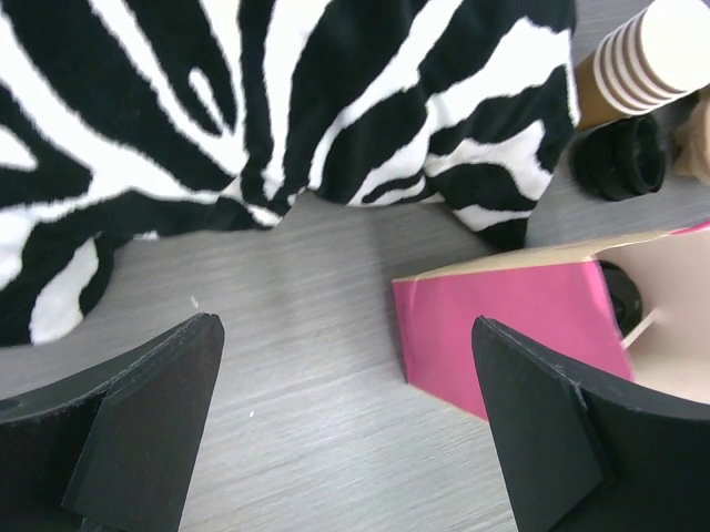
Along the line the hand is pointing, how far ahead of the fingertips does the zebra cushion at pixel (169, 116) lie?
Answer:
168 mm.
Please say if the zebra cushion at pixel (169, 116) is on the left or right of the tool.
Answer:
Left.
